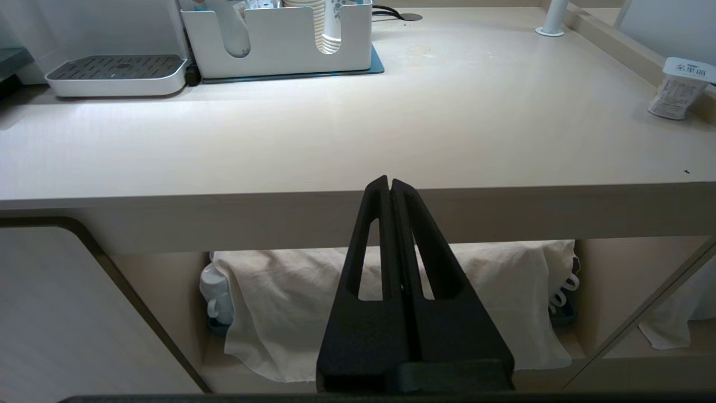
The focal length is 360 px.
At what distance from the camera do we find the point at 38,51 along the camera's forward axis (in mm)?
538

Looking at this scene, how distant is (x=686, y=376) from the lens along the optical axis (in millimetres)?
831

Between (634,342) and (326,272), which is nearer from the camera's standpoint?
(326,272)

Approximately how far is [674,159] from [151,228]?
2.022 feet

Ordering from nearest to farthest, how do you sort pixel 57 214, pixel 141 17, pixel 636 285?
pixel 57 214, pixel 141 17, pixel 636 285

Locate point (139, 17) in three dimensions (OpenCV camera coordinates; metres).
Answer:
(-0.331, -0.284, 0.546)

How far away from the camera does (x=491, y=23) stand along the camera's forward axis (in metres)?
0.794

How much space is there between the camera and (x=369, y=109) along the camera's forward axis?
0.514 meters

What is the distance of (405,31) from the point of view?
758 mm

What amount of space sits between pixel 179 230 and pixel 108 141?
0.520ft

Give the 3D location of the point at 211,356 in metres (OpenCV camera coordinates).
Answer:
(-0.303, 0.313, 0.748)

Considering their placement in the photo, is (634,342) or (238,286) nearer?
(238,286)

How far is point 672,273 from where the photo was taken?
21.65 inches

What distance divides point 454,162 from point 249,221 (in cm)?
24.3

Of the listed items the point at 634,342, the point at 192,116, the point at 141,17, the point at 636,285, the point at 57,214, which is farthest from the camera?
the point at 634,342

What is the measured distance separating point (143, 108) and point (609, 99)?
0.682 m

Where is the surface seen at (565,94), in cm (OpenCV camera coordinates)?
(31.6, -16.9, 55.1)

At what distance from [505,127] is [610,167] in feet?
0.426

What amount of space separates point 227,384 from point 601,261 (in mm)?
796

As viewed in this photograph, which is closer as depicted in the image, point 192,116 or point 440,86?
point 192,116

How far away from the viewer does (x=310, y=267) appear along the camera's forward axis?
71.3 cm

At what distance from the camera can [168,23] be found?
552mm

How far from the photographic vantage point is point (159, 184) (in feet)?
1.287
